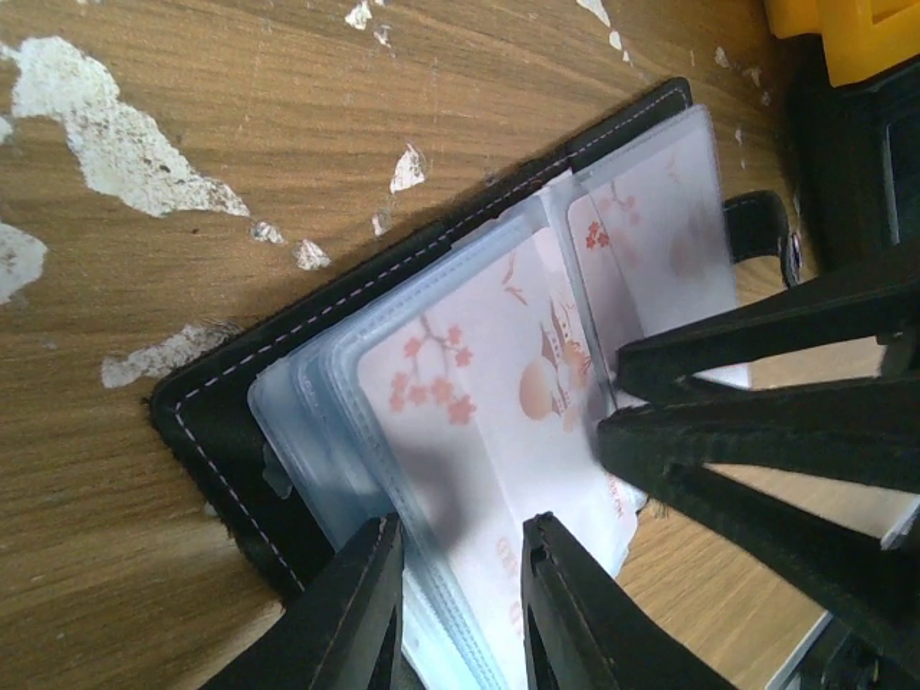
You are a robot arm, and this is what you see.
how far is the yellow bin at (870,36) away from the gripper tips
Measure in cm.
18.0

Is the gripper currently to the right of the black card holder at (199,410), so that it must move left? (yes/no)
Yes

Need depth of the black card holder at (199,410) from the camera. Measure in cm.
8.1

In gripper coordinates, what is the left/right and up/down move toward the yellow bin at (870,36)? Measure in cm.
right by 11.5, up by 8.4

